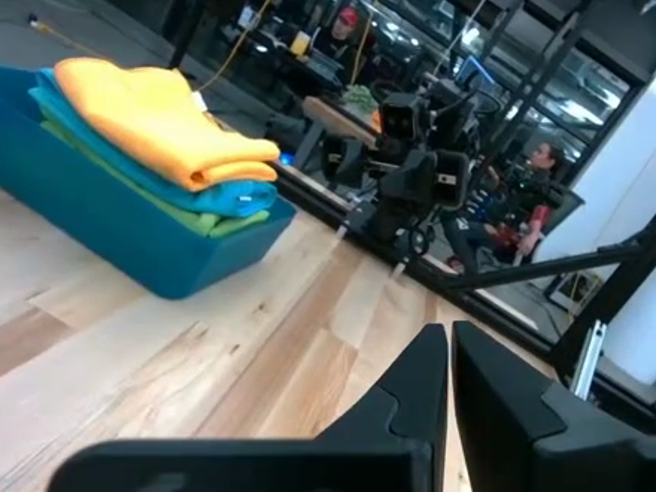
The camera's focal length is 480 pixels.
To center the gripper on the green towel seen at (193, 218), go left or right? Left
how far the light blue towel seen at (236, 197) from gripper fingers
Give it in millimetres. 364 millimeters
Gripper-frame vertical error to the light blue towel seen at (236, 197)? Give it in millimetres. Down: 39 millimeters
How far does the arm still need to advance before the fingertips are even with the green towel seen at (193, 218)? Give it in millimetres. 290 millimeters
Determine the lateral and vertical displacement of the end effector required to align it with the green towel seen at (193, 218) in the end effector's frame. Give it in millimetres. Left: 183 millimeters, then down: 48 millimeters
